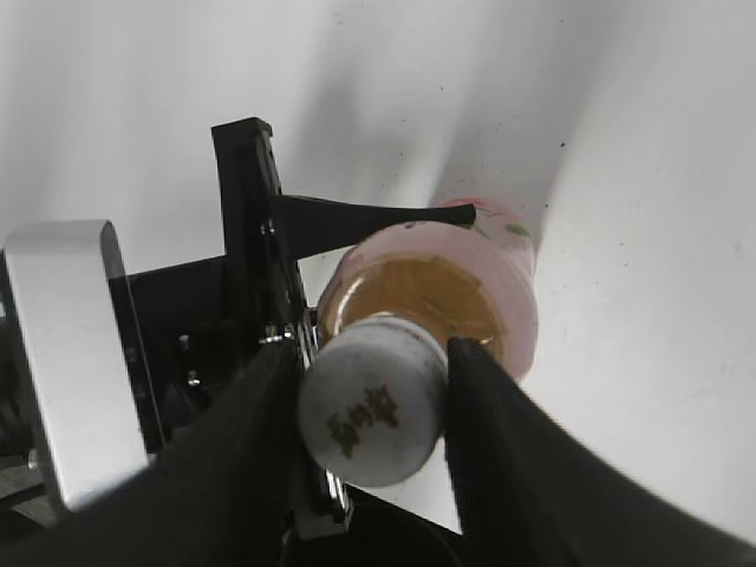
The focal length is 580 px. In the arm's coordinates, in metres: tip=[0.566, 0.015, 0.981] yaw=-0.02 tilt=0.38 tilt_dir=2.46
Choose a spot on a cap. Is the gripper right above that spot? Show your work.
Cap: pixel (369, 408)
Spot straight below the gripper: (375, 383)
Gap right in the picture ≈ 0.004 m
Gap up in the picture ≈ 0.002 m
Picture right, in the arm's axes = (cos(yaw), sin(yaw)) = (cos(-0.02), sin(-0.02)) = (1.000, -0.020)
Picture up, in the arm's axes = (-sin(yaw), cos(yaw)) = (0.020, 1.000)
Move = gap right × picture right + gap up × picture up = 0.004 × (1.000, -0.020) + 0.002 × (0.020, 1.000) = (0.004, 0.002) m
New position = tip + move = (0.566, 0.015) + (0.004, 0.002) = (0.570, 0.017) m
Length of the move = √(0.004² + 0.002²) = 0.004 m
Lined up (within 0.02 m)? 0.004 < 0.02, so yes
